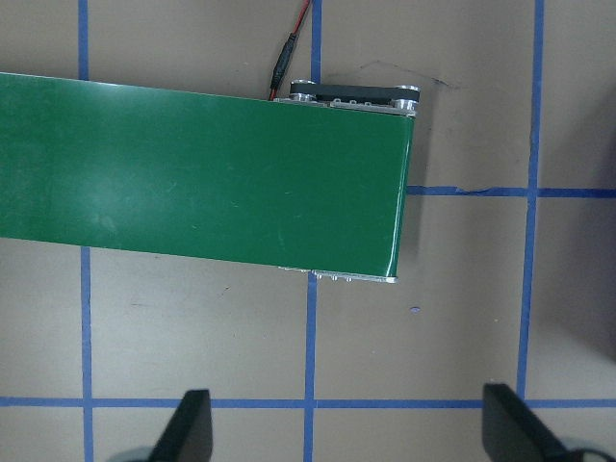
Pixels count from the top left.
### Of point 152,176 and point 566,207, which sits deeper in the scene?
Point 566,207.

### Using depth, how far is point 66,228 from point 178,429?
35.1 cm.

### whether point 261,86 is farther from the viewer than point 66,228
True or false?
True.

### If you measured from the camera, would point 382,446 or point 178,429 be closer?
Point 178,429.

